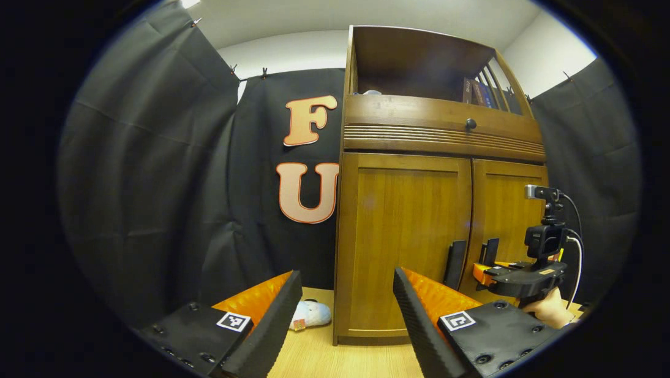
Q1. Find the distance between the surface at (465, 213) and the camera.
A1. 13.5 in

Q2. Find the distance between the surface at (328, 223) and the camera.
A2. 37.2 in

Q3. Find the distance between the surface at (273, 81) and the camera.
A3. 42.7 in

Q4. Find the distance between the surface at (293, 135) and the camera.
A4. 38.9 in

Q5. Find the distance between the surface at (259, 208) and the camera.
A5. 40.3 in

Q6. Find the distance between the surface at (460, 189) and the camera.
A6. 13.7 in

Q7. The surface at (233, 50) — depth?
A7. 46.5 in

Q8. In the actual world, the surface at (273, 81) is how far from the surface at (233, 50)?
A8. 32.8 in

